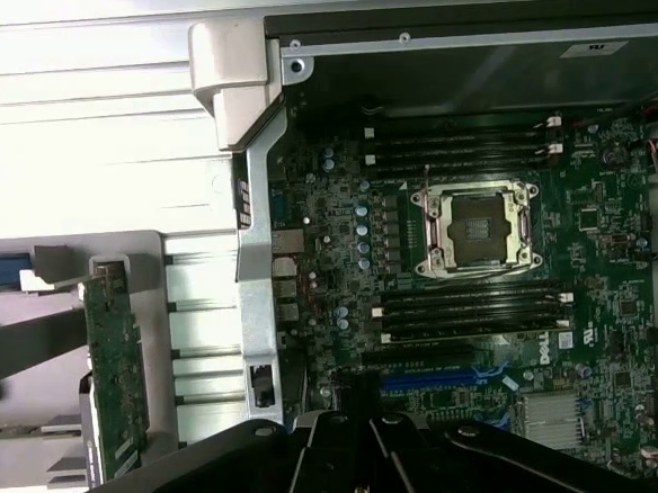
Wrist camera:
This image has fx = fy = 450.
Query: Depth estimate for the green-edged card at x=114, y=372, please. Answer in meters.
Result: around 0.306 meters
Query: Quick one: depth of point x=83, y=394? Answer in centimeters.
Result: around 28.7 centimeters
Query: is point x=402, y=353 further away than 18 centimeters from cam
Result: yes
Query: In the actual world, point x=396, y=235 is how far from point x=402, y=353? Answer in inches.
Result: around 3.7 inches
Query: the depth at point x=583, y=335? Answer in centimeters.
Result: around 35.5 centimeters
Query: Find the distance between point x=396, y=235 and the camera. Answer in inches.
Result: around 13.6 inches
